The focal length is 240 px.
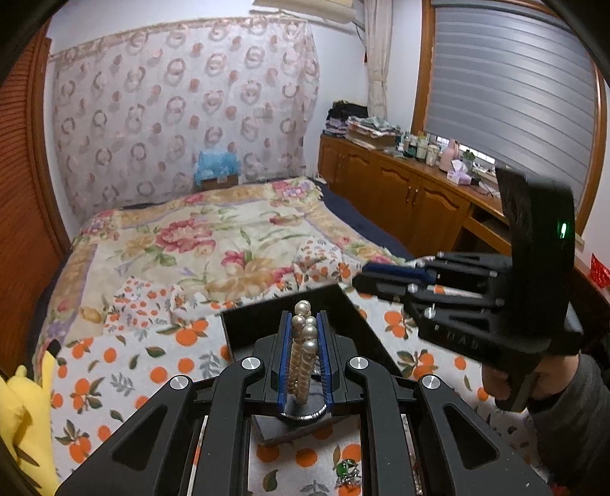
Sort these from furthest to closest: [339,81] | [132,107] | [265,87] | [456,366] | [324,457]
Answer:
[339,81]
[265,87]
[132,107]
[456,366]
[324,457]

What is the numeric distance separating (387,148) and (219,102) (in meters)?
1.358

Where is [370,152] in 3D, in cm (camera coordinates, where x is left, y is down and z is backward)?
(-48.5, -80.0, -156.8)

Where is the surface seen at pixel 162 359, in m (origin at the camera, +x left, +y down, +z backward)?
(0.158, 0.111, -0.210)

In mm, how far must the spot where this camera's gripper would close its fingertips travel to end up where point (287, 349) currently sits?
43

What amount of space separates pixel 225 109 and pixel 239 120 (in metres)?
0.157

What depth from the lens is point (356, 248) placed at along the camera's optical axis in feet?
3.015

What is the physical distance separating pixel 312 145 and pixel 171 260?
1784mm

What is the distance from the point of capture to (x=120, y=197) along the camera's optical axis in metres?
1.446

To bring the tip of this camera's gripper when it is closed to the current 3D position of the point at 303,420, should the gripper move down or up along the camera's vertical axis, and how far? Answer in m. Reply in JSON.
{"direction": "down", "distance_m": 0.107}

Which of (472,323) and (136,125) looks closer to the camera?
(472,323)

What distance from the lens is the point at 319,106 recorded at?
1834 mm

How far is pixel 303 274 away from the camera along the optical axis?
0.693 meters

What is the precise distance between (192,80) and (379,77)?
1.545 m

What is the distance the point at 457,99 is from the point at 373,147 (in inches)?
32.86

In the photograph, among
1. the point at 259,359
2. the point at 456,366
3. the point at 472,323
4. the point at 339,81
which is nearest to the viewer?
the point at 259,359

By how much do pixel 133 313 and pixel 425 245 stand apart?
4.988 feet

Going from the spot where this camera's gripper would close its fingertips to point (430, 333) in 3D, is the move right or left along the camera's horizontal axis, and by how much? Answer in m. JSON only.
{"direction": "right", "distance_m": 0.071}

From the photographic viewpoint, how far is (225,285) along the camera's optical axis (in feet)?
2.240

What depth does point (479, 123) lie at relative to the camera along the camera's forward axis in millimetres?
1104

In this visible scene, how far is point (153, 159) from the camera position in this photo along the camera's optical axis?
144.7cm

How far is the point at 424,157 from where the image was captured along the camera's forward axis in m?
1.466

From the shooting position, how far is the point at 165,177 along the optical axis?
5.201 feet

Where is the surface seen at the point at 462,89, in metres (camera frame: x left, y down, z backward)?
(-1.173, -1.267, -1.093)

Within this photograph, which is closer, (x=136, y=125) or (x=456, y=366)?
(x=456, y=366)

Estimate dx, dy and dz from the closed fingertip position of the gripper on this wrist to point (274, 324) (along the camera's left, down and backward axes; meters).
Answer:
(0.032, 0.034, -0.111)

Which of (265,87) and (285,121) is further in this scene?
(285,121)
